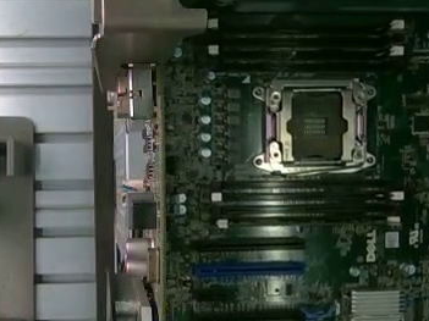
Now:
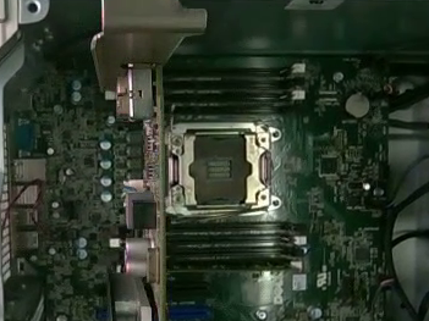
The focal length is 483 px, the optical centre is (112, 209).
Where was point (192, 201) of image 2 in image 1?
[289, 158]
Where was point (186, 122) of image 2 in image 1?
[283, 80]
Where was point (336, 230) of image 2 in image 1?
out of view
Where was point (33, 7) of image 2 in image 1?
out of view
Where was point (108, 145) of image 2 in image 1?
[208, 101]
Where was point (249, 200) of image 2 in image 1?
[345, 157]
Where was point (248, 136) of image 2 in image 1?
[345, 93]
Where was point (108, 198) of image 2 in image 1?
[207, 153]
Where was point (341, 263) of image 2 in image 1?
out of view
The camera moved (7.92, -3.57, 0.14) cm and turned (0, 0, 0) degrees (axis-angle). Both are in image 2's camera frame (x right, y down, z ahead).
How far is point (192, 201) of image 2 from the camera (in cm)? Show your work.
Same point in image 1: (289, 158)
Lens distortion: small
Without the rotation = (289, 158) rotated by (0, 0, 0) degrees = (289, 158)
Parallax in x = 289 - 192 = 97 px
Pixels from centre = 289 - 112 = 177 px
Depth = (focal length * move right - pixels from centre * move ahead) / parallax = (483 * 7.92 - 177 * 0.14) / 97 = (3825.36 - 24.78) / 97 = 3800.58 / 97 = 39.2 cm
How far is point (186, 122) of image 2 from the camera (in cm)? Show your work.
Same point in image 1: (283, 80)
Lens distortion: small
Without the rotation = (283, 80) rotated by (0, 0, 0) degrees = (283, 80)
Parallax in x = 283 - 186 = 97 px
Pixels from centre = 283 - 112 = 171 px
Depth = (focal length * move right - pixels from centre * move ahead) / parallax = (483 * 7.92 - 171 * 0.14) / 97 = (3825.36 - 23.94) / 97 = 3801.42 / 97 = 39.2 cm
